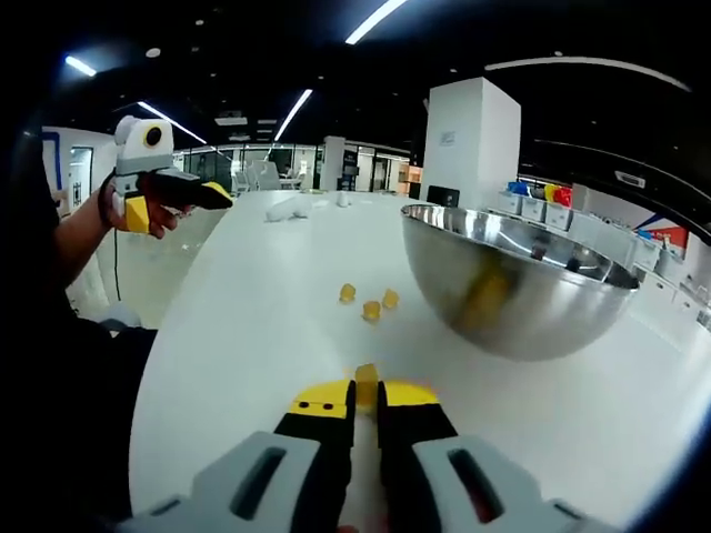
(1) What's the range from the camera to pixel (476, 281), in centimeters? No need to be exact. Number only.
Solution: 10
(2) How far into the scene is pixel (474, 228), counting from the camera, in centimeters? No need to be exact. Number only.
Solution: 21
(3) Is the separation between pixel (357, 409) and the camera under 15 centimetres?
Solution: Yes
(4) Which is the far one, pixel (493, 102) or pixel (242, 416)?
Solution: pixel (493, 102)
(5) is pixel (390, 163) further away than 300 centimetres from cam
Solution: Yes
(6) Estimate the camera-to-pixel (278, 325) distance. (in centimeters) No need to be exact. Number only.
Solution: 17
